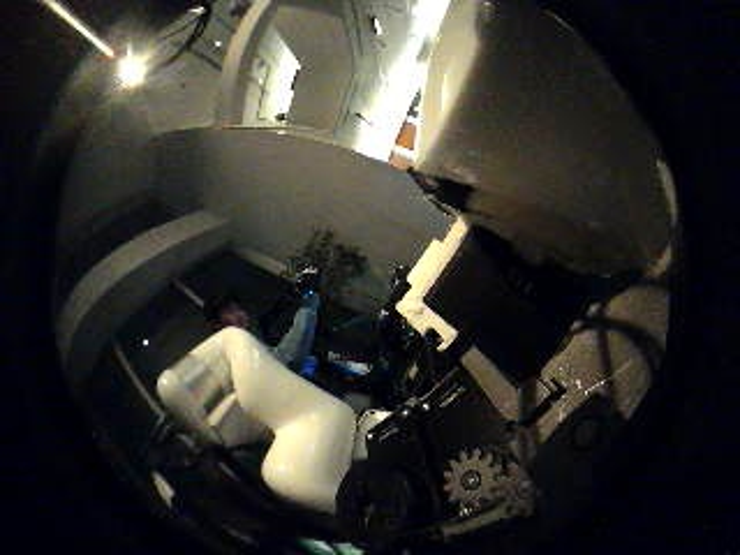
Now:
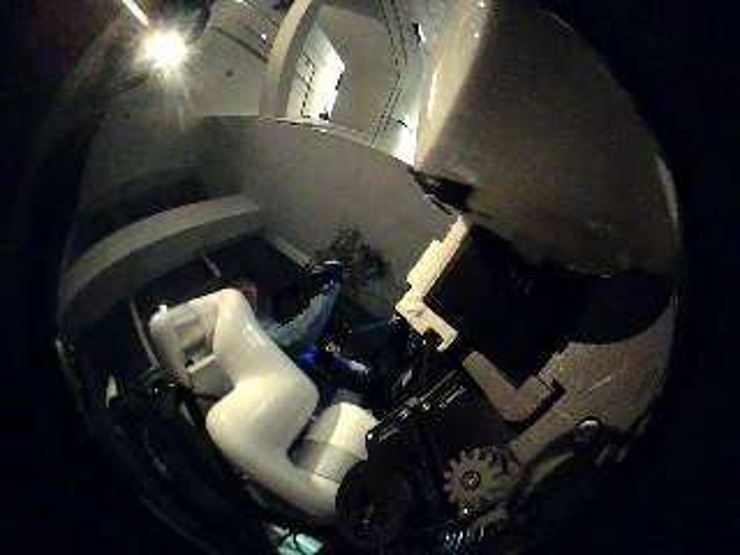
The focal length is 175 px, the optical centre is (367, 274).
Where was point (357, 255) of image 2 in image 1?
[332, 256]
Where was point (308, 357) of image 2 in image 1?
[309, 371]
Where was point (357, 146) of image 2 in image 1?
[321, 146]
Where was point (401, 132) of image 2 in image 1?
[360, 126]
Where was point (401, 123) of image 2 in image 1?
[359, 117]
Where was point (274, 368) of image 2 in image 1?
[311, 405]
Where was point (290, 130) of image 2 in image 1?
[252, 137]
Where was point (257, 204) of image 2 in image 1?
[223, 218]
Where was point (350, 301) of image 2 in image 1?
[331, 301]
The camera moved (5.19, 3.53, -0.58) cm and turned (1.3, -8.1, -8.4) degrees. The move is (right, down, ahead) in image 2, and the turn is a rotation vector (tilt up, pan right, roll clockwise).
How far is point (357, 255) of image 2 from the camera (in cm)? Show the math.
Match in image 1: (332, 256)
Lens distortion: small
Corrected for the turn = (332, 256) rotated by (-1.3, 8.1, 8.4) degrees = (360, 257)
Disparity in x = 360 - 357 = 3 px, too small to triangulate
Estimated depth ~ 224.2 cm
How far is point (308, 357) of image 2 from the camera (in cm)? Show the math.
Match in image 1: (309, 371)
Lens distortion: too large to triangulate
Estimated depth ~ 72.8 cm
